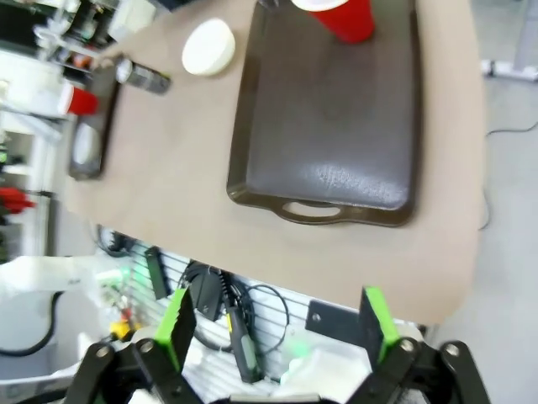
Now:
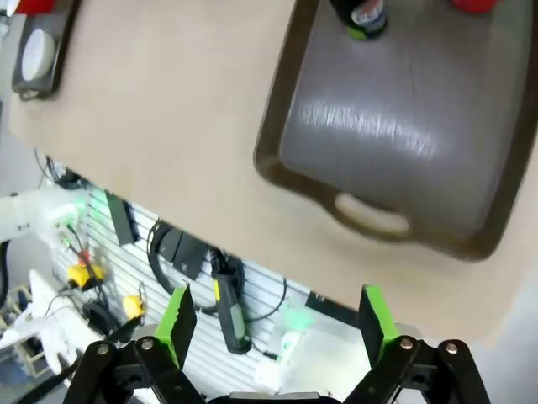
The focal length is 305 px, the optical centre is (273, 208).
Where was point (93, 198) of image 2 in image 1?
[136, 263]
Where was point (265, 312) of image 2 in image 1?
[274, 344]
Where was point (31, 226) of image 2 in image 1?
[81, 283]
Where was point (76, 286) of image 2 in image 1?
[118, 338]
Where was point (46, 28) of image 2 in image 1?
[91, 124]
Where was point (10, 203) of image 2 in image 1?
[64, 261]
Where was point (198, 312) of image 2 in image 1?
[220, 352]
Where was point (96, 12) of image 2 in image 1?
[127, 110]
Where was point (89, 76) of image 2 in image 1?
[125, 157]
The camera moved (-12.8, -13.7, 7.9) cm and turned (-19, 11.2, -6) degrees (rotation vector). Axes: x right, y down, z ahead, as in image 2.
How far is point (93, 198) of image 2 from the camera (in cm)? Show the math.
Match in image 1: (136, 263)
Lens distortion: too large to triangulate
Depth ≈ 71.5 cm
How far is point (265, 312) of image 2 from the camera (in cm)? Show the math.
Match in image 1: (274, 344)
Lens distortion: too large to triangulate
Depth ≈ 58.5 cm
